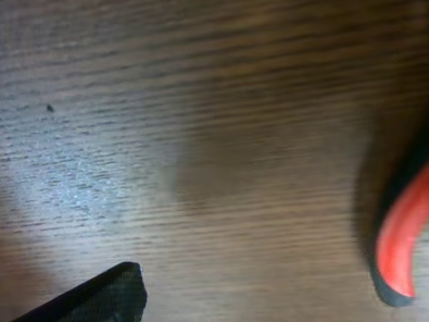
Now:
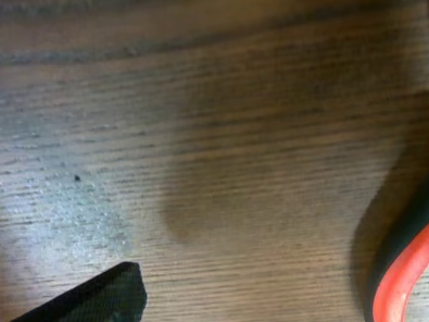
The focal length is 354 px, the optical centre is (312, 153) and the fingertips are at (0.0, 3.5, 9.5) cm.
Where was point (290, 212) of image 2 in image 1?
[283, 146]
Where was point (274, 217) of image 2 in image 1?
[265, 151]
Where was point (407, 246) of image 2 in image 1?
[416, 182]
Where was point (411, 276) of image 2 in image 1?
[419, 220]
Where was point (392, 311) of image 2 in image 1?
[399, 259]
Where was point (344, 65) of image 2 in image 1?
out of view
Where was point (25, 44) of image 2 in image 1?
out of view
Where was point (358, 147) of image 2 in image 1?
[360, 66]
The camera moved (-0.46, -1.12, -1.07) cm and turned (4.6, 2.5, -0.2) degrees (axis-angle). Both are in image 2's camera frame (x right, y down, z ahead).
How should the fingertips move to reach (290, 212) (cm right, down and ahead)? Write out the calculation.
Match in image 1: (283, 146)
Lens distortion: small
Corrected for the turn = (283, 146) rotated by (-4.6, -2.5, 0.2) degrees = (267, 174)
Parallax in y = 174 - 212 = -38 px
Pixels from centre = 174 - 153 = 21 px
Depth = (focal length · move down - pixels from centre · move ahead) / parallax = (354 · (-1.12) - 21 · (-1.07)) / (-38) = (-396.48 - (-22.47)) / (-38) = -374.01 / (-38) = 9.8 cm
Right of the camera = (x - centre x) · depth / focal length = (290 - 312) · 9.8 / 354 = -0.6 cm
Down from the camera = (y - centre y) · depth / focal length = (212 - 153) · 9.8 / 354 = 1.6 cm
Offset = (right, down, depth) - fingertips = (-0.6, 1.6, 9.8) - (0.0, 3.5, 9.5) = (-0.6, -1.9, 0.3) cm
Between the fingers? maybe
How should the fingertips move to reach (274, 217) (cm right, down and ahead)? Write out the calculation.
Match in image 1: (265, 151)
Lens distortion: small
Corrected for the turn = (265, 151) rotated by (-4.6, -2.5, 0.2) degrees = (249, 179)
Parallax in y = 179 - 217 = -38 px
Pixels from centre = 179 - 153 = 26 px
Depth = (focal length · move down - pixels from centre · move ahead) / parallax = (354 · (-1.12) - 26 · (-1.07)) / (-38) = (-396.48 - (-27.82)) / (-38) = -368.66 / (-38) = 9.7 cm
Right of the camera = (x - centre x) · depth / focal length = (274 - 312) · 9.7 / 354 = -1.0 cm
Down from the camera = (y - centre y) · depth / focal length = (217 - 153) · 9.7 / 354 = 1.8 cm
Offset = (right, down, depth) - fingertips = (-1.0, 1.8, 9.7) - (0.0, 3.5, 9.5) = (-1.0, -1.7, 0.2) cm
Between the fingers? maybe
